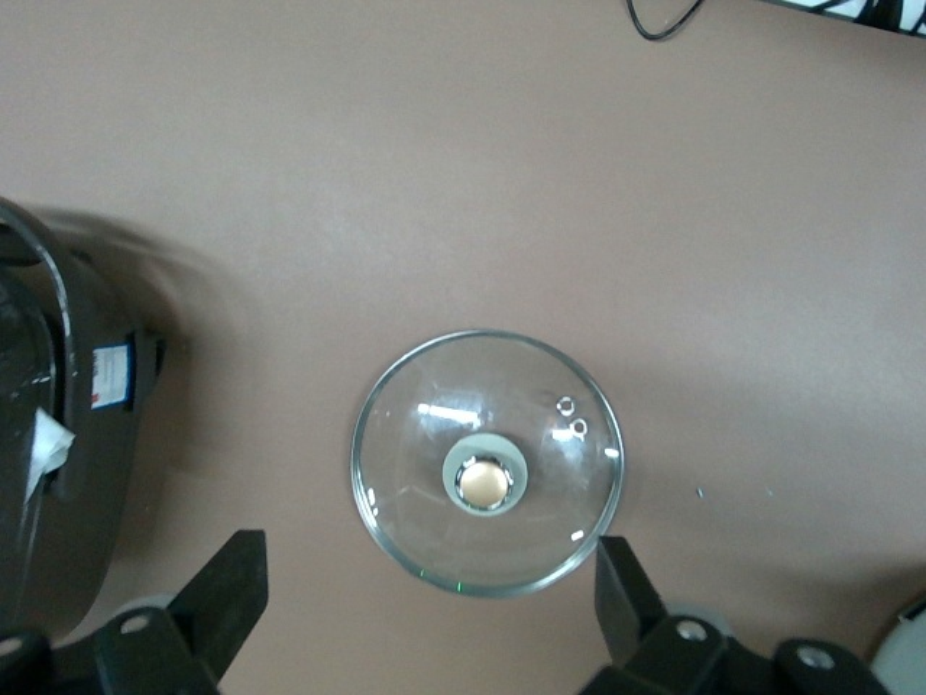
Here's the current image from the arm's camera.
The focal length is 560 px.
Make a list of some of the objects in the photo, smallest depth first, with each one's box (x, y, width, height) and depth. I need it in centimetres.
black plastic bin: [0, 198, 163, 438]; 36.8 cm
glass pot lid: [352, 330, 272, 267]; 44.2 cm

